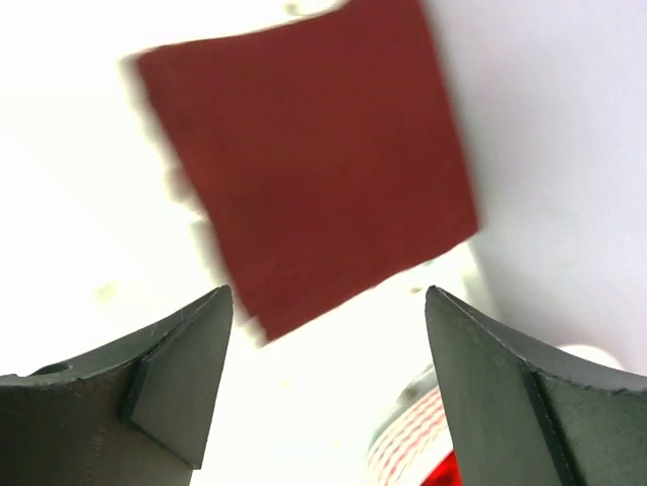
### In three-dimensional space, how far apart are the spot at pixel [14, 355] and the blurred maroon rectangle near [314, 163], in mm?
Estimated: 243 millimetres.

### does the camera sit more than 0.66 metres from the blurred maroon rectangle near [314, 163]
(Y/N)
N

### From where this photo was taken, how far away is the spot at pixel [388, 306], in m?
Estimated at 0.345 metres.

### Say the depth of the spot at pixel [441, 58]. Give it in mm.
The depth is 347 millimetres.

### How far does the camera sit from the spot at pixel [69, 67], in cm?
That's 26.6 centimetres.

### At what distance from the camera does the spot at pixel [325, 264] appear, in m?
The depth is 0.317 metres.

